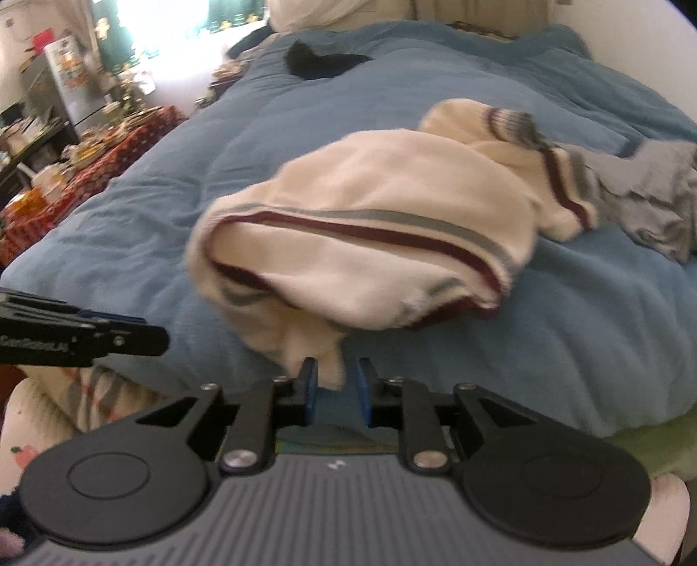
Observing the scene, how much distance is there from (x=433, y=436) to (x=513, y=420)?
0.93 inches

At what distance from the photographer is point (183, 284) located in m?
0.272

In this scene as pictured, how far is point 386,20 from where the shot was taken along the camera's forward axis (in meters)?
1.272

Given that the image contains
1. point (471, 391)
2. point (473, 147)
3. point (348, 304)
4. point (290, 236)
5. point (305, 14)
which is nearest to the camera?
point (471, 391)

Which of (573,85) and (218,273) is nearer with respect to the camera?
(218,273)

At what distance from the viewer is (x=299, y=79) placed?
0.962 m

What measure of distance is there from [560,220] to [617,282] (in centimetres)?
6.8

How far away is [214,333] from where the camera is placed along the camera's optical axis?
233mm

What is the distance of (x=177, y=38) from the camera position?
1.524 meters

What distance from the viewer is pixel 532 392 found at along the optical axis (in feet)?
0.578

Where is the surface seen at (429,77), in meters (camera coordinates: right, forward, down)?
(0.182, 0.548, -0.438)

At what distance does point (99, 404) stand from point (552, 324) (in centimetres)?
39.9

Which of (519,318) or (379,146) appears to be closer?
(519,318)

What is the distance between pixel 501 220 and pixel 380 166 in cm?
10.7

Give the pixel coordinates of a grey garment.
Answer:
(654,192)

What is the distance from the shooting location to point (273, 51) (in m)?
1.222

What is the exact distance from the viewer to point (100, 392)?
242 millimetres

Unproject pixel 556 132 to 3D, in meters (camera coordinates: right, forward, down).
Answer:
(0.306, 0.345, -0.223)
